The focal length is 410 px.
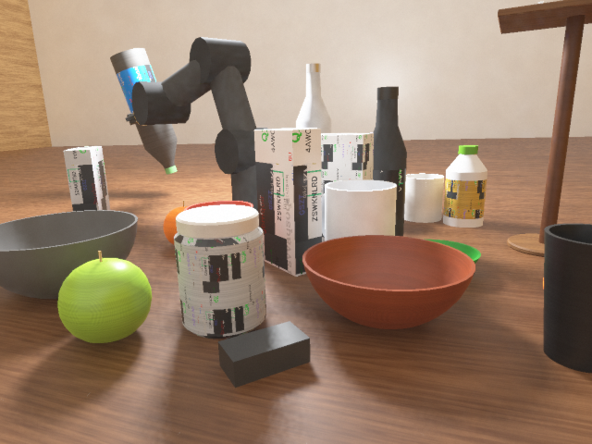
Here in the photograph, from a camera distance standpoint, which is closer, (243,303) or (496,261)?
(243,303)

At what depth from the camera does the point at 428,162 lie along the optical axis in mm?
1684

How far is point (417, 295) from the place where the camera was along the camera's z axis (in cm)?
33.1

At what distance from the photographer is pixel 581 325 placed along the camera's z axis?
1.020ft

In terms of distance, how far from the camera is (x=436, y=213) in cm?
75.9

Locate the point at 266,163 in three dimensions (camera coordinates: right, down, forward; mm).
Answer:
(-38, -75, 525)

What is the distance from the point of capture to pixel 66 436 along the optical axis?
25.6 cm

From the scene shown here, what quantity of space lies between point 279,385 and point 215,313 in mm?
89

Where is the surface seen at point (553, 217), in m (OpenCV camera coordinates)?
(0.354, -0.006, 0.586)

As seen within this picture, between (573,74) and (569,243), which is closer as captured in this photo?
(569,243)

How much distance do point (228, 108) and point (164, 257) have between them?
0.957 ft

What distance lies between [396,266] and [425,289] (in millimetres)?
140

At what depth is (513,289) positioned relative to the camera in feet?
1.533

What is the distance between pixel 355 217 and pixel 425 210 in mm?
320

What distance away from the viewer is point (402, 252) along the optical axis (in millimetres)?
471

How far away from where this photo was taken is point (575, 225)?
0.345 meters

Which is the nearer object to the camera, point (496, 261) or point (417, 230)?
point (496, 261)
